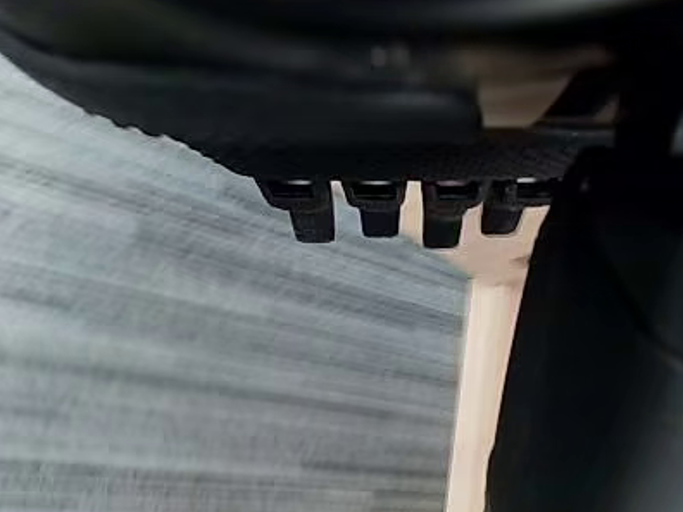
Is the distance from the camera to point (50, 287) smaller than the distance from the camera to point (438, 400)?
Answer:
Yes.
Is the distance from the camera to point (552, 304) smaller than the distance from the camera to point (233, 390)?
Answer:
Yes.
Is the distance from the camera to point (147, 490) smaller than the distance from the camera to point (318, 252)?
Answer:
Yes.
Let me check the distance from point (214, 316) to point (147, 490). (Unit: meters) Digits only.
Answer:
0.194
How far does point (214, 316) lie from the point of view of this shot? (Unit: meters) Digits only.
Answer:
0.598
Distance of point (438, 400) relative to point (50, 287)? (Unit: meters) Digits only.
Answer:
0.470
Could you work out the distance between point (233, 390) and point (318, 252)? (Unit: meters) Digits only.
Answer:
0.198
